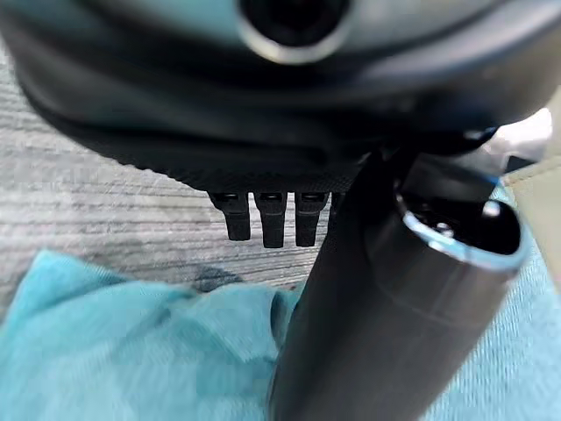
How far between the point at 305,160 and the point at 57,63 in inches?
2.06

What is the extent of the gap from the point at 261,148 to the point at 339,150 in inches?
0.73

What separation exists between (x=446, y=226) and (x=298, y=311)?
0.047 meters

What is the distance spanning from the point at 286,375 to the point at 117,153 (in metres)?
0.082

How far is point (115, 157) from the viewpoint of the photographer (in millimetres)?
72

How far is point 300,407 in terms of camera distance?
0.081m

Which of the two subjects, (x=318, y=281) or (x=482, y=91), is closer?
(x=482, y=91)

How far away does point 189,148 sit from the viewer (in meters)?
0.064

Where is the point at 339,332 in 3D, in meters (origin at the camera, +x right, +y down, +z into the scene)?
(0.012, 0.028, 0.067)

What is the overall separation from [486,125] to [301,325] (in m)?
0.066

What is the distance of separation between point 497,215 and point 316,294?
1.87 inches

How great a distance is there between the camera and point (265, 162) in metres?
0.070

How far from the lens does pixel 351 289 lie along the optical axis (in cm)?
6.3

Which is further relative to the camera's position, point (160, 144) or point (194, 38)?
point (160, 144)

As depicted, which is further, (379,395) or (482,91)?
(379,395)

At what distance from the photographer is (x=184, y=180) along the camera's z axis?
8.5 centimetres

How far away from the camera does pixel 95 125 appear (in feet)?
0.198

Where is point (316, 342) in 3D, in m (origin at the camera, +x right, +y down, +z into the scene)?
(0.006, 0.033, 0.073)

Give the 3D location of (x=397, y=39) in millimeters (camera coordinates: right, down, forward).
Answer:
(17, -29, 42)

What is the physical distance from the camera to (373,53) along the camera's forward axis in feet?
0.145

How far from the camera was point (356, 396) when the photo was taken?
0.069 metres
